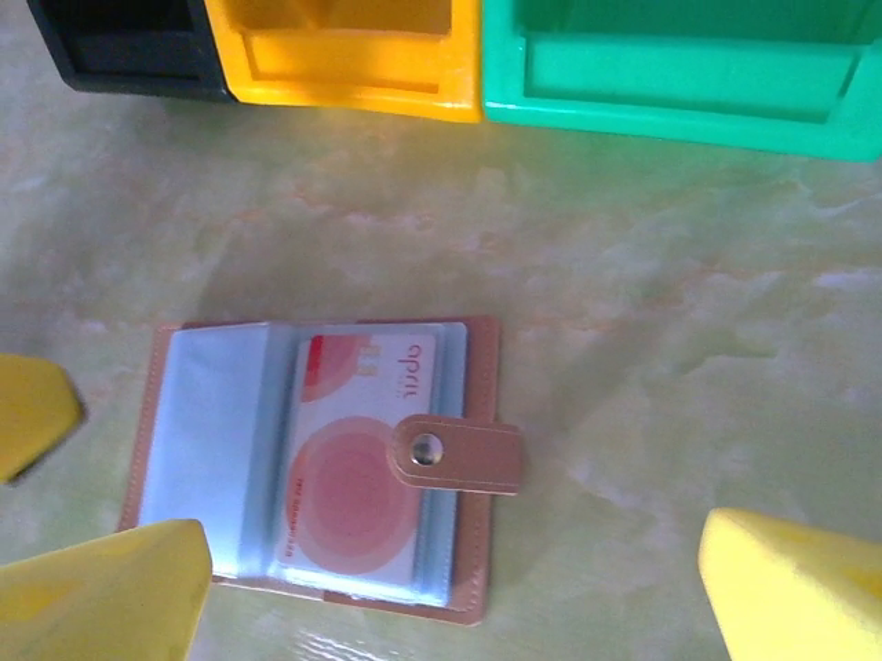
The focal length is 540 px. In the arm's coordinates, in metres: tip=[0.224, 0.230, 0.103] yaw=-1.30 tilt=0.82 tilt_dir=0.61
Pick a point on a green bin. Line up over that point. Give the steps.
Green bin: pixel (761, 75)
Going straight down, the gripper lands at: (549, 525)
Gap right in the picture ≈ 0.078 m
Gap up in the picture ≈ 0.121 m
Picture right, in the arm's axes = (cos(yaw), sin(yaw)) = (cos(-1.30), sin(-1.30)) = (0.267, -0.964)
Picture up, in the arm's axes = (-sin(yaw), cos(yaw)) = (0.964, 0.267)
Move = gap right * picture right + gap up * picture up = 0.078 * (0.267, -0.964) + 0.121 * (0.964, 0.267) = (0.137, -0.043) m
Goal = tip + move = (0.224, 0.230) + (0.137, -0.043) = (0.361, 0.187) m
Distance to move = sqrt(0.137^2 + (-0.043)^2) = 0.144 m
Lined up before moving (within 0.02 m)? 0.144 >= 0.02, so no
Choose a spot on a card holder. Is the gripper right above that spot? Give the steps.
Card holder: pixel (466, 455)
Going straight down, the gripper lands at: (549, 525)
Gap right in the picture ≈ -0.018 m
Gap up in the picture ≈ 0.022 m
Picture right, in the arm's axes = (cos(yaw), sin(yaw)) = (cos(-1.30), sin(-1.30)) = (0.267, -0.964)
Picture up, in the arm's axes = (-sin(yaw), cos(yaw)) = (0.964, 0.267)
Move = gap right * picture right + gap up * picture up = -0.018 * (0.267, -0.964) + 0.022 * (0.964, 0.267) = (0.016, 0.023) m
Goal = tip + move = (0.224, 0.230) + (0.016, 0.023) = (0.240, 0.253) m
Distance to move = sqrt(0.016^2 + 0.023^2) = 0.028 m
Lined up (within 0.02 m)? 0.028 >= 0.02, so no
